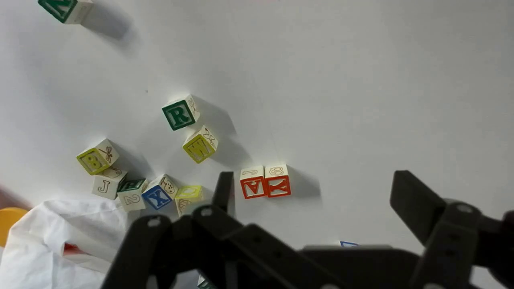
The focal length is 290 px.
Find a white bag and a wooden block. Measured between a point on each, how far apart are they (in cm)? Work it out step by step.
White bag: pixel (86, 224), depth ≈ 39.1 cm
Wooden block: pixel (97, 159), depth ≈ 36.1 cm
Offset across the image ≈ 9.3 cm
Depth offset = 39.1 - 36.1 = 3.0 cm
Total distance = √(offset across the image² + depth offset²) = √(9.3² + 3.0²) = 9.8 cm
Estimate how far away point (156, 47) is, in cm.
33.9
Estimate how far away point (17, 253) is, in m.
0.367
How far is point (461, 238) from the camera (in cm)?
9.1
